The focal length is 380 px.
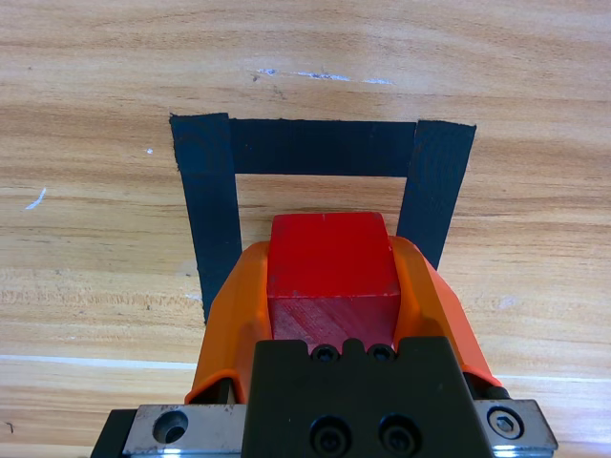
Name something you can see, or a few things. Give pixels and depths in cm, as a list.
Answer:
- red cube [333, 262]: 11.9 cm

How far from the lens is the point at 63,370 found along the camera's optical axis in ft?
0.672

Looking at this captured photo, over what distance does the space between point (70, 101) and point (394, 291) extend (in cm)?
12.2

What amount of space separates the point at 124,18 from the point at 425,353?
0.122 metres

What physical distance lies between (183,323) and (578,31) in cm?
18.7

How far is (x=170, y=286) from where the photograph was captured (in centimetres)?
16.8

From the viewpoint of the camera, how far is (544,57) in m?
0.113

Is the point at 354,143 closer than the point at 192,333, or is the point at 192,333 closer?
the point at 354,143

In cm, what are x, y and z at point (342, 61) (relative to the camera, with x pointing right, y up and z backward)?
(1.2, 5.2, -11.5)

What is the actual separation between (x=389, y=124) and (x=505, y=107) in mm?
37

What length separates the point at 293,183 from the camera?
0.139m

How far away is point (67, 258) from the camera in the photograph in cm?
16.1

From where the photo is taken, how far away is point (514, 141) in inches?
5.00

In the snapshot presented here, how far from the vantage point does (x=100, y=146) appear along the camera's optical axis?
0.133 meters

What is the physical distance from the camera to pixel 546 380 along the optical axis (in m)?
0.197

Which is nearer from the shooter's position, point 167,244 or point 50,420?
point 167,244

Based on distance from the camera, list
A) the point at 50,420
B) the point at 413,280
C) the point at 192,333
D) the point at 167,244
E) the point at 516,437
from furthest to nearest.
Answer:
the point at 50,420, the point at 192,333, the point at 167,244, the point at 413,280, the point at 516,437

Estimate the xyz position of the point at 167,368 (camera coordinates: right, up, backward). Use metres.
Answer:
(-0.074, -0.074, -0.200)
